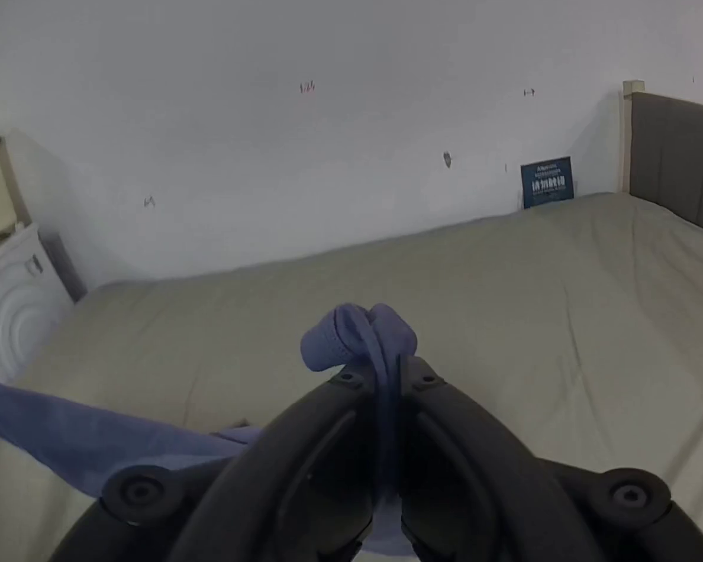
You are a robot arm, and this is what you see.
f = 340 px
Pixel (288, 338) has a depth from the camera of 68.4 centimeters.
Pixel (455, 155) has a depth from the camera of 85.4 centimeters.
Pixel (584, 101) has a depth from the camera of 72.3 centimeters.
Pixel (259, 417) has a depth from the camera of 52.9 centimeters.
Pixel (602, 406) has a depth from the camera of 35.7 centimeters.
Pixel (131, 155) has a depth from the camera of 91.1 centimeters.
